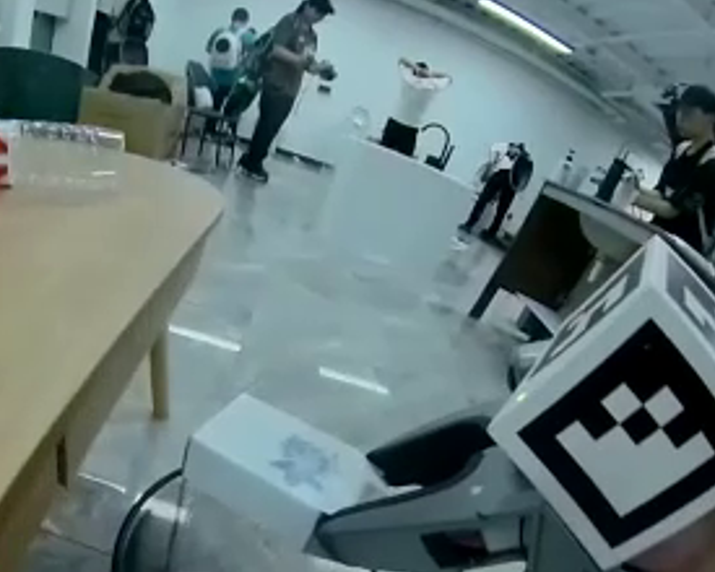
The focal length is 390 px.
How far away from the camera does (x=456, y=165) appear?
5.552m

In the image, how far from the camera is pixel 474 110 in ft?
17.505

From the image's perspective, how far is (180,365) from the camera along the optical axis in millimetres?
825

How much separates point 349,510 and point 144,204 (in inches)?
13.49

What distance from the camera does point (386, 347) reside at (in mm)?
1361

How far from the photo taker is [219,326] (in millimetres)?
1039

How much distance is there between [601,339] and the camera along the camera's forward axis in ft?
0.348

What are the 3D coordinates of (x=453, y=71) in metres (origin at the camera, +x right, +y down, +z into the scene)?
(1.298, -2.736, 5.158)

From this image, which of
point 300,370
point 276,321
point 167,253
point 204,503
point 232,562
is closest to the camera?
point 167,253

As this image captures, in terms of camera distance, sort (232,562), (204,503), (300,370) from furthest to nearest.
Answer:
1. (300,370)
2. (204,503)
3. (232,562)

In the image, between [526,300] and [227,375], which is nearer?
[227,375]

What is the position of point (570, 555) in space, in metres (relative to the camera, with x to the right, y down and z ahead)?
(0.079, 0.083, 0.113)

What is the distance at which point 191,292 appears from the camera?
1146 mm

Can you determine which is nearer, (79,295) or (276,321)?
(79,295)

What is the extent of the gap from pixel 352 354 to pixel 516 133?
17.337 ft

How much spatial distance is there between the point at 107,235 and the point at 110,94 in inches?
105.93

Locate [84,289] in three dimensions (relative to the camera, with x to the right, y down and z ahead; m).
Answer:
(-0.152, -0.005, 0.190)

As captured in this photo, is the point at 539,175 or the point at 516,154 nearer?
the point at 516,154

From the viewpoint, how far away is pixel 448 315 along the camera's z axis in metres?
1.943

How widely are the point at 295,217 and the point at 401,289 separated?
2.921 ft

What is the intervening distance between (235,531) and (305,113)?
5.388 m

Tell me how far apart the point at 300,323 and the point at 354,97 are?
184.55 inches

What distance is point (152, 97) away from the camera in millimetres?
2419
